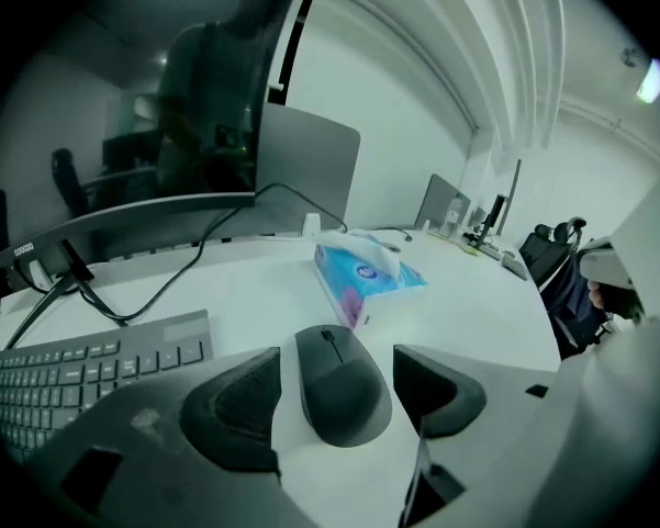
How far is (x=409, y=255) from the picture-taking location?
0.412m

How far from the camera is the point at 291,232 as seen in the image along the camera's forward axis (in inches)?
14.32

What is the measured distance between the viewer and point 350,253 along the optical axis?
7.40 inches

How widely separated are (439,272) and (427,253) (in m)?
0.126

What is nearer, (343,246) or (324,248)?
(343,246)

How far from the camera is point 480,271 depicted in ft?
1.385

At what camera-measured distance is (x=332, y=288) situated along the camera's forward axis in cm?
20.3

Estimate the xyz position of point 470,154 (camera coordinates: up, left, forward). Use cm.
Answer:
(109.7, -137.7, 115.7)

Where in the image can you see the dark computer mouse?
(336,395)

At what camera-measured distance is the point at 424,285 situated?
0.173 meters

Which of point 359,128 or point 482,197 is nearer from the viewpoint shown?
point 359,128

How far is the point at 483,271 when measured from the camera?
1.411 ft

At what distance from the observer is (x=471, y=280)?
0.351 meters

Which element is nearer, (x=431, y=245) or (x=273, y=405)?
(x=273, y=405)

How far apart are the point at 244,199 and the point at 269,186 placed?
0.125 metres

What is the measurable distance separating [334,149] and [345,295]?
304 mm

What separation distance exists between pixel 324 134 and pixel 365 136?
0.465 meters

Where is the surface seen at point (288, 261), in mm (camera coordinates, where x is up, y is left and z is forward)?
(4, 73, 285)
